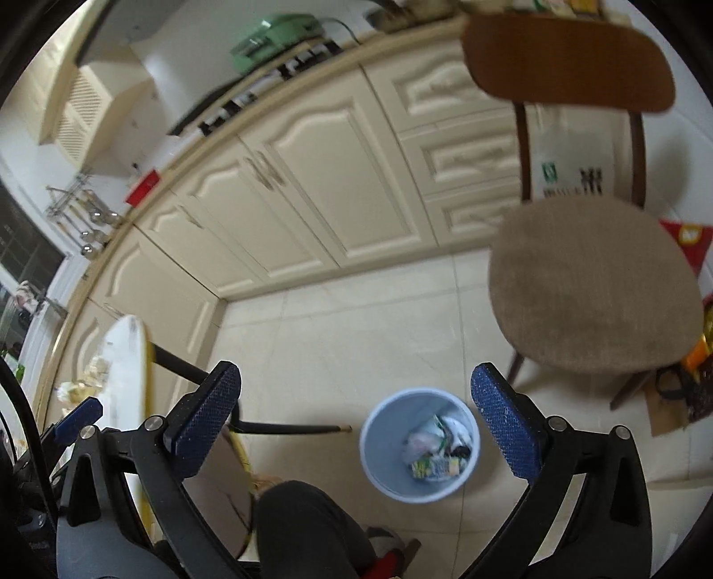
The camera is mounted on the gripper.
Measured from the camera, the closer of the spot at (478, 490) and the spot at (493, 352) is the spot at (478, 490).
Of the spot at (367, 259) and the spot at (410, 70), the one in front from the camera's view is the spot at (410, 70).
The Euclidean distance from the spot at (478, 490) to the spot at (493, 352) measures 42.0cm.
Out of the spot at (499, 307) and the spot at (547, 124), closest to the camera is the spot at (499, 307).
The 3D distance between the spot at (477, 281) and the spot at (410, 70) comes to 71.3cm.
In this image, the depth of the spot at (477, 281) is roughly 90.9cm.
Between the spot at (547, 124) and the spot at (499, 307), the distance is 53.0cm.
